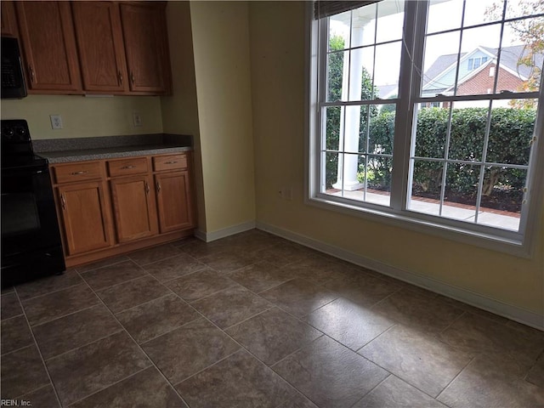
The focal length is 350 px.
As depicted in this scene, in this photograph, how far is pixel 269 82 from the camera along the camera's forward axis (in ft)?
10.7

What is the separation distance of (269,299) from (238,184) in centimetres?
151

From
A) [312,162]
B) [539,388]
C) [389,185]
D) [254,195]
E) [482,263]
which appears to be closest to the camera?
[539,388]

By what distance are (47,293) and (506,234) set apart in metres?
2.99

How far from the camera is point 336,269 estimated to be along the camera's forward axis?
2.76 m

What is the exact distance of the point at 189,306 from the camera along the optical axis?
2268 mm

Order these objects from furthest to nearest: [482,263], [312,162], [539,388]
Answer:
[312,162] > [482,263] > [539,388]

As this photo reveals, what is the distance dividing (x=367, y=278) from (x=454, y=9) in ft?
5.93

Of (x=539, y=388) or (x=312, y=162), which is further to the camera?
(x=312, y=162)

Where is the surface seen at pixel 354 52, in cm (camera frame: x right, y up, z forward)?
(61, 113, 262)

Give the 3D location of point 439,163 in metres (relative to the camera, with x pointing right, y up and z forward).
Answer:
(1.09, 0.26, 2.28)

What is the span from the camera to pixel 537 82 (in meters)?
1.84

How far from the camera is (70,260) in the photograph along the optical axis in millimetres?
2832

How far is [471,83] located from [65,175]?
283cm

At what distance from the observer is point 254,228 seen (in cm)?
377

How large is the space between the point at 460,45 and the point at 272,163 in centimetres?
183

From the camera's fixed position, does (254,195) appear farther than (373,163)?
Yes

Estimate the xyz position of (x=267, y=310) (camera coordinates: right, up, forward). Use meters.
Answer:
(-0.03, -0.67, 2.20)

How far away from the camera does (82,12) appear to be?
9.26 feet

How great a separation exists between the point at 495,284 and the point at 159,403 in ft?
6.36

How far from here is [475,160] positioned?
2.11 metres

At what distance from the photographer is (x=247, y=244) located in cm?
333

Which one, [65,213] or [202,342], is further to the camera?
[65,213]
